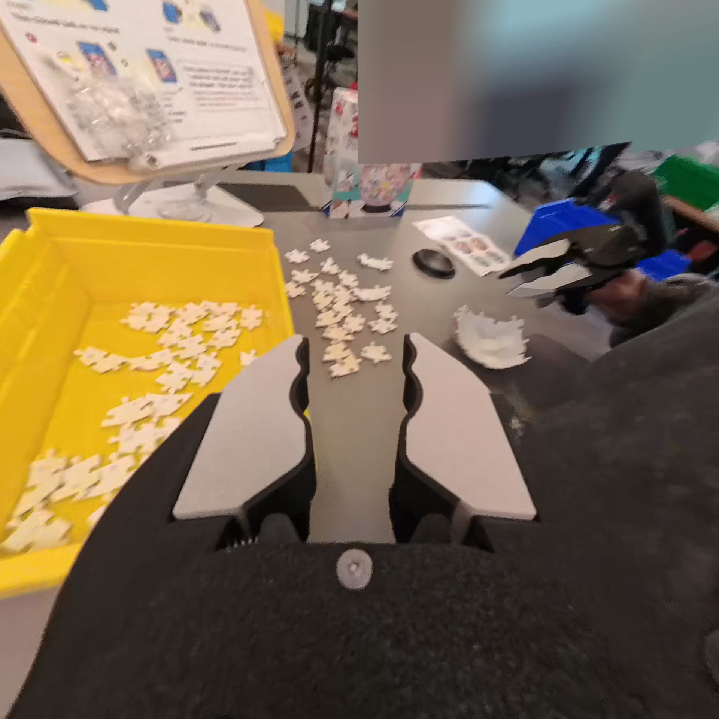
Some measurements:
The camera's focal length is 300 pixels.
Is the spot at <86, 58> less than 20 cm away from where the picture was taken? no
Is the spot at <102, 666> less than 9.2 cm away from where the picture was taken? yes
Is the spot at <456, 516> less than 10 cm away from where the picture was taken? yes
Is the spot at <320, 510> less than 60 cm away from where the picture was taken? yes
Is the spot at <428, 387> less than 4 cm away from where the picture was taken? no
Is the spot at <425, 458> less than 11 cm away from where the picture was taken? yes
